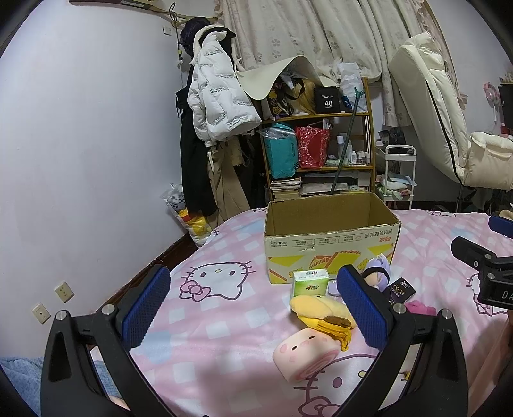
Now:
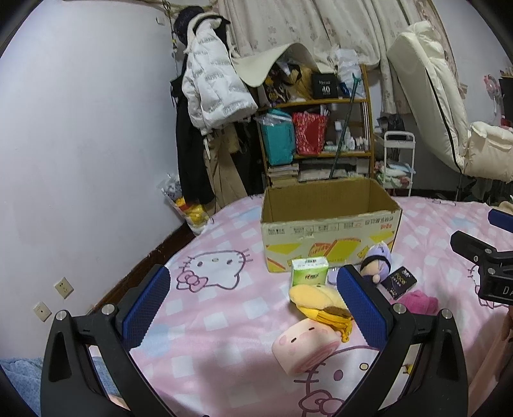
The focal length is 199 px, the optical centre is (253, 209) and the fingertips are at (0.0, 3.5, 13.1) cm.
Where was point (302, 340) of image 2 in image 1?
[302, 349]
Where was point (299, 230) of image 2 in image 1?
[300, 243]
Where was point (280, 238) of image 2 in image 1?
[282, 250]
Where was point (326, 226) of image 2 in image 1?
[327, 240]
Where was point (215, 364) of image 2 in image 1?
[217, 370]
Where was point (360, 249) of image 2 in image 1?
[360, 261]
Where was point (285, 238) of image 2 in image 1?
[287, 250]
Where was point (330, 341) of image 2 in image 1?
[329, 349]
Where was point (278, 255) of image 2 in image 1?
[280, 267]
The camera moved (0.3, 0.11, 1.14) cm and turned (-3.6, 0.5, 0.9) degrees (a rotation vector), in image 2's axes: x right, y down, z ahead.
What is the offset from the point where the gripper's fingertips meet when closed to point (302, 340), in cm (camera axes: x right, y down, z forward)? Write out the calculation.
Match in image 1: (302, 349)
Lens distortion: too large to triangulate
Estimated depth ≈ 18.9 cm
Right of the camera ≈ 5.7 cm
Down from the camera ≈ 15.4 cm
From the fingertips = (right, down, depth) - fingertips = (5.7, 15.4, 18.9) - (0.0, 3.5, 13.1) = (5.7, 11.9, 5.8) cm
Is that point where the fingertips would close? no
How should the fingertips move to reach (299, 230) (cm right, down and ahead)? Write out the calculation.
Match in image 1: (300, 243)
Lens distortion: small
With the camera's turn undone = (300, 243) rotated by (3.6, -0.5, -0.9) degrees = (298, 229)
Disparity in x = 298 - 299 = -1 px, too small to triangulate
Estimated depth ≈ 29.7 cm
Right of the camera = (x - centre x) × depth / focal length = (299 - 253) × 29.7 / 199 = 6.9 cm
Down from the camera = (y - centre y) × depth / focal length = (230 - 209) × 29.7 / 199 = 3.1 cm
From the fingertips = (right, down, depth) - fingertips = (6.9, 3.1, 29.7) - (0.0, 3.5, 13.1) = (6.9, -0.4, 16.6) cm
Is that point where the fingertips would close? no
